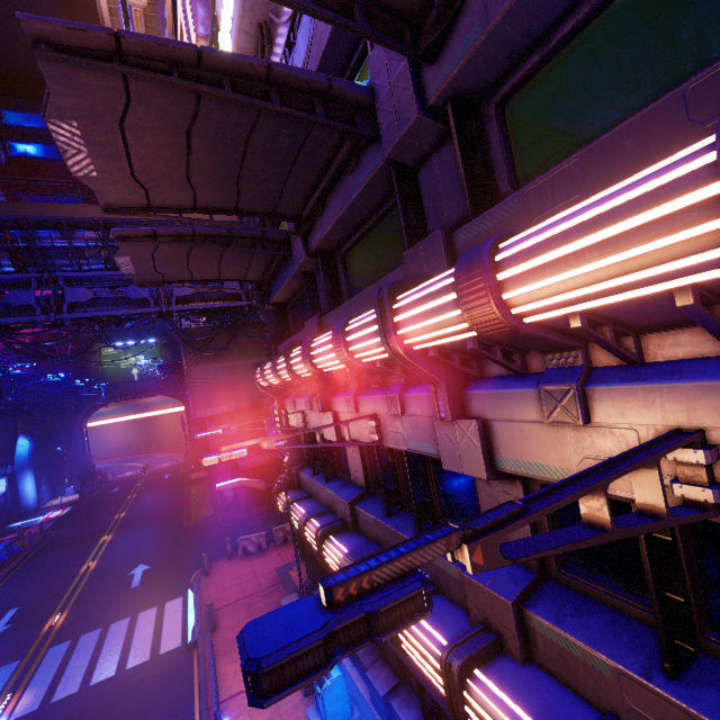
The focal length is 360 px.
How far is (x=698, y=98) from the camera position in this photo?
238 centimetres

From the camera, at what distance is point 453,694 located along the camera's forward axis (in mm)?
4434

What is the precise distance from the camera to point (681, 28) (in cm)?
292

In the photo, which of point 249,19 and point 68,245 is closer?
point 249,19

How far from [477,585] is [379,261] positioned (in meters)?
5.89

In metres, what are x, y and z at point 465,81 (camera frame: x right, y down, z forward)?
(1.24, -3.29, 4.26)

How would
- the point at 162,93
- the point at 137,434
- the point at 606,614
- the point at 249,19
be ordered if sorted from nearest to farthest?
the point at 606,614, the point at 162,93, the point at 249,19, the point at 137,434

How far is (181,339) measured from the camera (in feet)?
70.4

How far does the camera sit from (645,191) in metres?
2.01

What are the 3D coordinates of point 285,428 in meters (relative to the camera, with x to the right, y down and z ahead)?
(-2.32, 2.11, 11.17)

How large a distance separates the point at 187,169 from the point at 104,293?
16.8 m

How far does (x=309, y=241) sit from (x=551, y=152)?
6044mm

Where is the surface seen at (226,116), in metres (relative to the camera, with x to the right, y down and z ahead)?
(-1.99, -3.64, 5.39)

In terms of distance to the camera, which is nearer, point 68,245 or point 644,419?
point 644,419

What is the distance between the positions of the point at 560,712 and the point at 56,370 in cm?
5921

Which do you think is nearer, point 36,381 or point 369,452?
point 369,452

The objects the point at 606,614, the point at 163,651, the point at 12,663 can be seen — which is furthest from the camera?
the point at 12,663

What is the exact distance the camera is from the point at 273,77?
4836mm

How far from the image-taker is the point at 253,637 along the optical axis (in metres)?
1.27

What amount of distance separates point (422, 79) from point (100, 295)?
68.3 ft

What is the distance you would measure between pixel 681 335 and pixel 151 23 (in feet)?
69.8

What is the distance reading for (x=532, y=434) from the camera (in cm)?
391

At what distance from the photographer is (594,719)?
11.8ft
